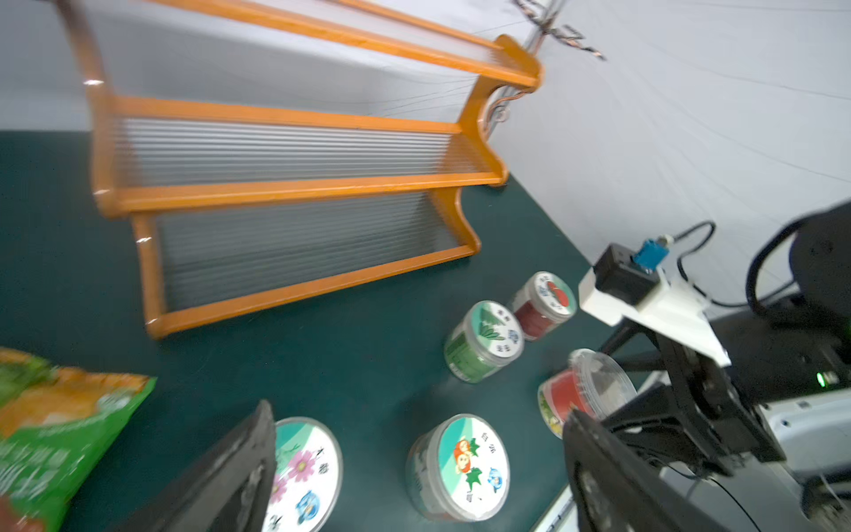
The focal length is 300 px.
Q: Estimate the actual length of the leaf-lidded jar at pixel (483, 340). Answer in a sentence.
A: End to end, the leaf-lidded jar at pixel (483, 340) spans about 0.119 m.
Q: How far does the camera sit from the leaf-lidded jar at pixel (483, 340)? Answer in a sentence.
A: The depth of the leaf-lidded jar at pixel (483, 340) is 0.384 m.
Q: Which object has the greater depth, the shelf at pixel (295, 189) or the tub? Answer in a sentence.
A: Measured from the camera, the farther of the shelf and the tub is the shelf.
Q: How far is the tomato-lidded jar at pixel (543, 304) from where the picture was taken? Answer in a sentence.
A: The range from the camera to the tomato-lidded jar at pixel (543, 304) is 0.470 m.
